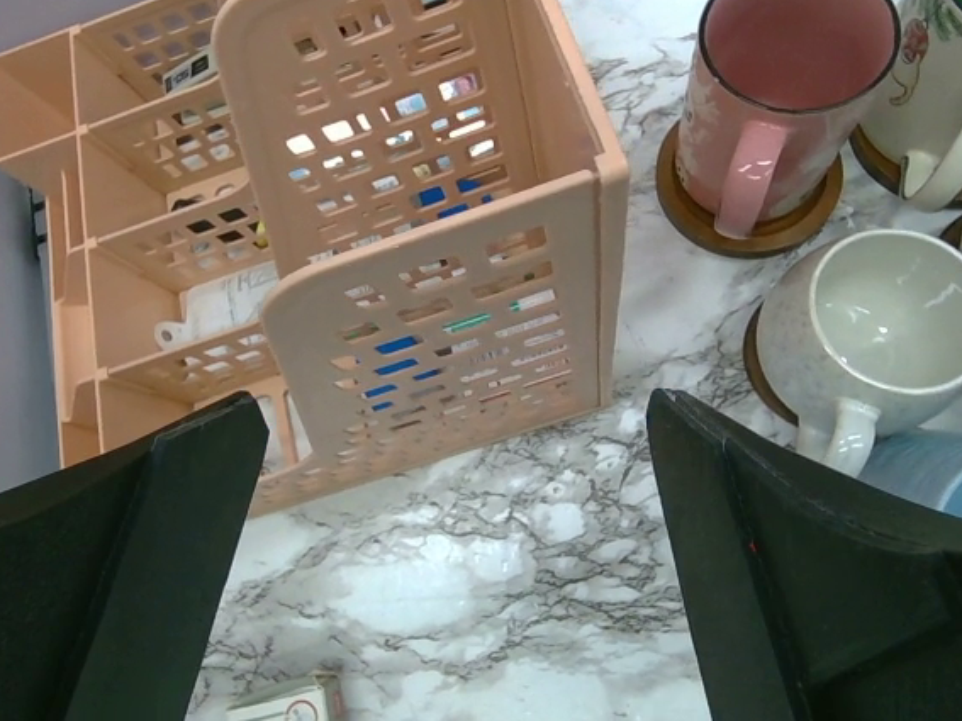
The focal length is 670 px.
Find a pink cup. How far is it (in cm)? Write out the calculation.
Position in the image: (798, 33)
Endpoints: (699, 43), (846, 138)
Apparent span = sqrt((846 - 699)**2 + (138 - 43)**2) = 175 px
Actual span ~ 8.3 cm
Distance = focal length * actual span / apparent span = 670 * 8.3 / 175 = 31.8 cm
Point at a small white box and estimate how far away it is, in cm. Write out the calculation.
Position in the image: (323, 696)
Endpoints: (245, 697), (341, 697)
Apparent span = 341 - 245 = 96 px
Actual span ~ 5.0 cm
Distance = focal length * actual span / apparent span = 670 * 5.0 / 96 = 34.9 cm
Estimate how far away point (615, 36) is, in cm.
46.3
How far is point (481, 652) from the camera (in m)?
0.36
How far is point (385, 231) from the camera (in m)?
0.29
